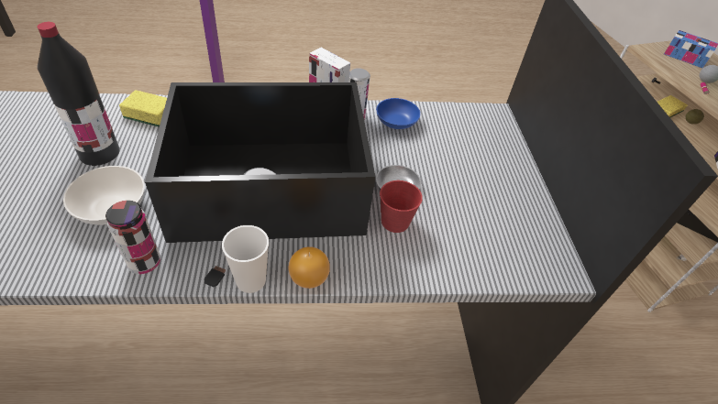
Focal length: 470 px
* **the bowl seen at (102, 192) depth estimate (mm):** 988
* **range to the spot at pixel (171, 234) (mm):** 907
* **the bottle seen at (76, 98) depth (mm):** 924
